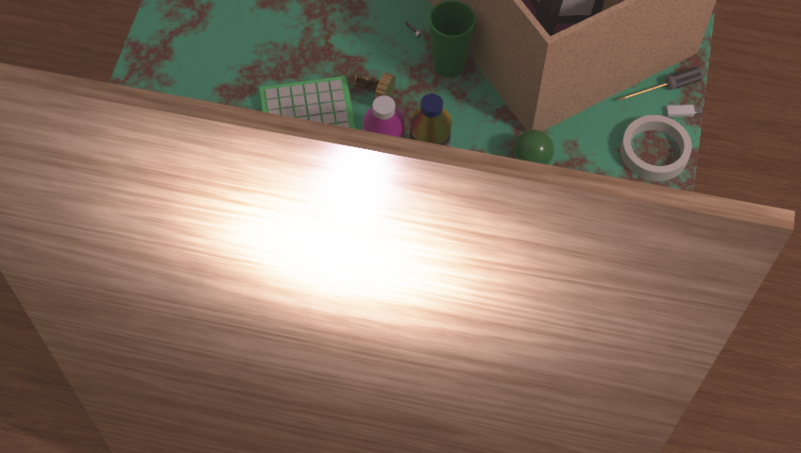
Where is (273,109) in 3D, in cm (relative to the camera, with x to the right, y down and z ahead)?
(-18.4, -17.0, 179.0)

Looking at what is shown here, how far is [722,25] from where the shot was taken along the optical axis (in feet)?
9.640

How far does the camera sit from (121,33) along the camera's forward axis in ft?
9.553

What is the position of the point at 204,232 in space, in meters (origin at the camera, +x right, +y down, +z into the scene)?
(-0.218, 0.007, 1.374)

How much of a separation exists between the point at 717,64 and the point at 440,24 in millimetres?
1284

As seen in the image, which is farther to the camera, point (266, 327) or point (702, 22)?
point (702, 22)

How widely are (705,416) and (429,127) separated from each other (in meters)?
1.115

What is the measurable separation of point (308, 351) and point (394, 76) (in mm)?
436

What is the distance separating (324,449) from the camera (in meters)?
1.960

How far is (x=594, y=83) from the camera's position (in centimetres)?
176.2

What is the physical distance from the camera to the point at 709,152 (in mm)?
2767

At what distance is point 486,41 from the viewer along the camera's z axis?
1.774 m

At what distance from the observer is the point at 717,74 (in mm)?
2870

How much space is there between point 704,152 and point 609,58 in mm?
1116

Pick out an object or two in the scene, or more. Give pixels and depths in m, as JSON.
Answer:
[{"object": "screwdriver", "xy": [676, 80], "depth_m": 1.814}]

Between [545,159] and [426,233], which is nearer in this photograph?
[426,233]

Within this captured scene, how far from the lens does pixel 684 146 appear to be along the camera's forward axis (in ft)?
5.758
